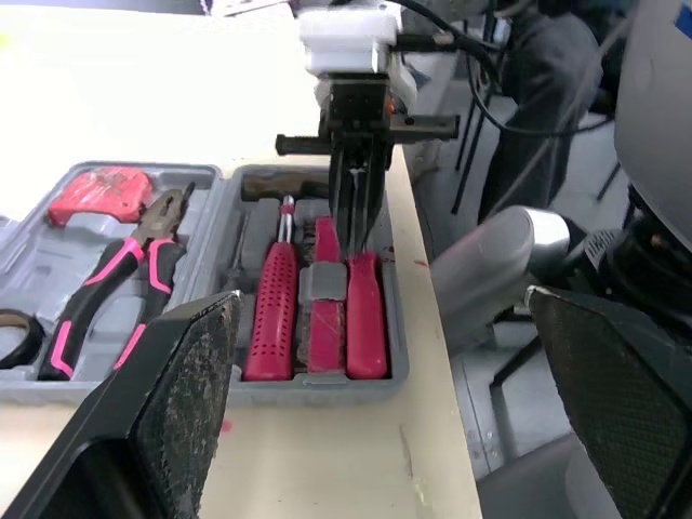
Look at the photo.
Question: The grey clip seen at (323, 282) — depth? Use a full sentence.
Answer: From the look of it, the grey clip seen at (323, 282) is 24.7 cm from the camera.

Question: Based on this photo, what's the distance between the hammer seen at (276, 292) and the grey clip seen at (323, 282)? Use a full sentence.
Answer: Between the hammer seen at (276, 292) and the grey clip seen at (323, 282), the distance is 2.8 cm.

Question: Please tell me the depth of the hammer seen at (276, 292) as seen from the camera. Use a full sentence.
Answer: The camera is separated from the hammer seen at (276, 292) by 24.2 cm.

